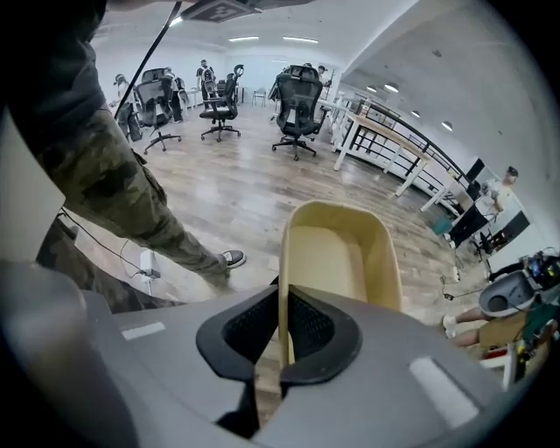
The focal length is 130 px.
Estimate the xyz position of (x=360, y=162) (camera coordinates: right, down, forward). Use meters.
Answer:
(1.481, -1.084, 2.120)

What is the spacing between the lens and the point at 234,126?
2.41 metres

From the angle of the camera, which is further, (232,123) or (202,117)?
(232,123)

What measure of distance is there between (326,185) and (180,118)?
4470 millimetres

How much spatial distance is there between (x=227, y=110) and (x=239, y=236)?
2064 millimetres

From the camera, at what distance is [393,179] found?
79.14 inches

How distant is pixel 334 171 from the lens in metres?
1.69

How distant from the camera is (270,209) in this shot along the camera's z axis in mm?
1125

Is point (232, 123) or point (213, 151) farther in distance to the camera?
point (232, 123)

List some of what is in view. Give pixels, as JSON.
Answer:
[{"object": "container", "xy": [337, 255]}]

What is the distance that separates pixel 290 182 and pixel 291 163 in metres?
0.43

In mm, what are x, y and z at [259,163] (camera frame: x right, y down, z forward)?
(-260, -714, 1553)

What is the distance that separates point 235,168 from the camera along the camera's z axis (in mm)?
1436

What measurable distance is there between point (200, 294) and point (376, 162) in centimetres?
313.0

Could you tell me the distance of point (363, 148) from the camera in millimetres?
2085

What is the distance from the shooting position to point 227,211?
1055 millimetres

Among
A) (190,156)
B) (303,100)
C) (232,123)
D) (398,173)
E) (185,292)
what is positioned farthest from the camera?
(232,123)

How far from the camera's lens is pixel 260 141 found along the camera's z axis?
198.7 cm
